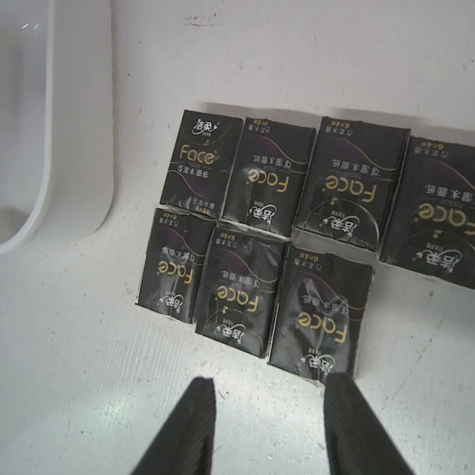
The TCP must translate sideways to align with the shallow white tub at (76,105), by 12 centimetres left.
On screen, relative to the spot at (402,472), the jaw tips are higher.
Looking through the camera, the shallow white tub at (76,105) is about 21 centimetres away.
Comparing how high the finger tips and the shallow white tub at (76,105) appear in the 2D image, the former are lower.
